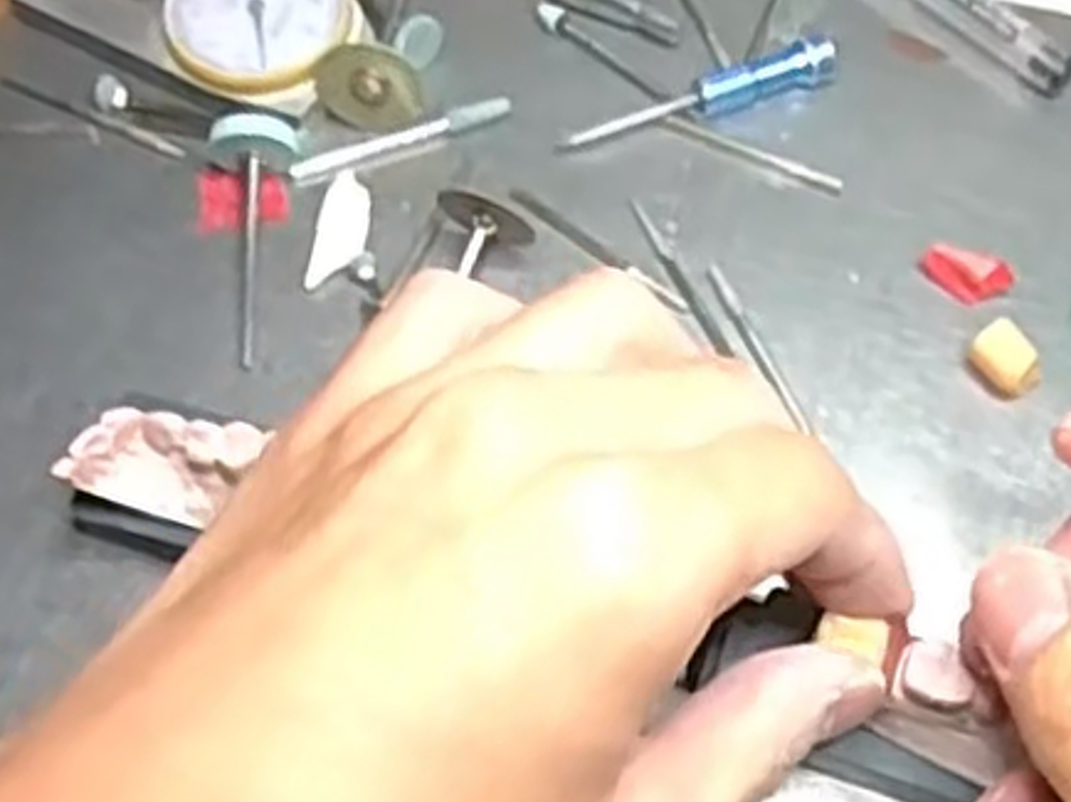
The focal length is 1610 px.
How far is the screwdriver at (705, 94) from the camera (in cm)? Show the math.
Edges: (561, 145), (837, 53)
Physical span across the line of sight ≈ 5.9 cm
Apparent span = sqrt((837 - 561)^2 + (145 - 53)^2) = 291 px
Depth = focal length * physical span / apparent span = 1610 * 5.9 / 291 = 32.6 cm
